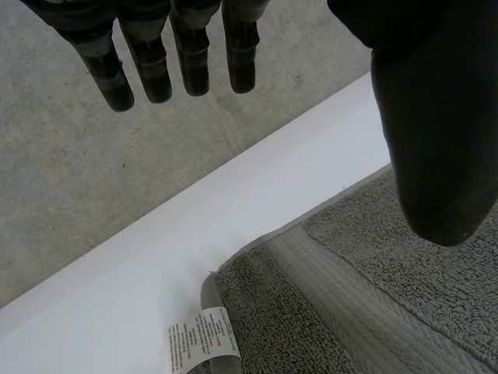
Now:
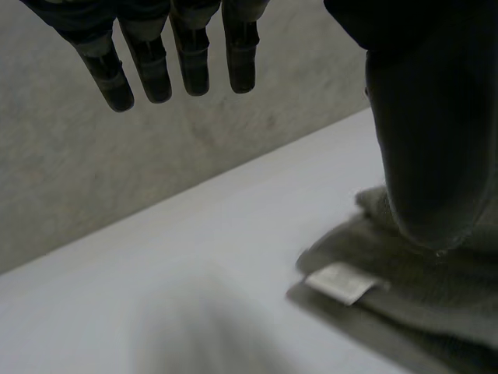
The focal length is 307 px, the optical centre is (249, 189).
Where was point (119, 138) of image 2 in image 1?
[142, 118]
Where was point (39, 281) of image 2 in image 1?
[85, 280]
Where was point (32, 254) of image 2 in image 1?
[71, 255]
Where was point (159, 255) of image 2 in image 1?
[214, 232]
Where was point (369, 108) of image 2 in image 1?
hidden
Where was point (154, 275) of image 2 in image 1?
[215, 252]
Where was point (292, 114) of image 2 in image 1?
[321, 70]
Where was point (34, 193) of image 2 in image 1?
[63, 189]
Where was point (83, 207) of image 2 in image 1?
[116, 198]
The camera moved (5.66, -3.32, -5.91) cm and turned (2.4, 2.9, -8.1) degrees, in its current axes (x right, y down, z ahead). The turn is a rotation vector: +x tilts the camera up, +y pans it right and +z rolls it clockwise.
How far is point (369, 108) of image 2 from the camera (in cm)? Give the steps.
Same point in image 1: hidden, so can't triangulate
Estimated depth ≈ 89.5 cm
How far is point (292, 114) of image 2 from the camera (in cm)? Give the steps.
Same point in image 1: (321, 70)
Lens distortion: small
Without the rotation = (321, 70) rotated by (-2.4, -2.9, 8.1) degrees = (319, 96)
Disparity in x = 319 - 292 = 27 px
Pixels from centre = 319 - 249 = 70 px
Depth = (focal length * move right - pixels from centre * move ahead) / disparity = (307 * 5.66 - 70 * (-5.91)) / 27 = (1737.62 - (-413.7)) / 27 = 2151.32 / 27 = 79.7 cm
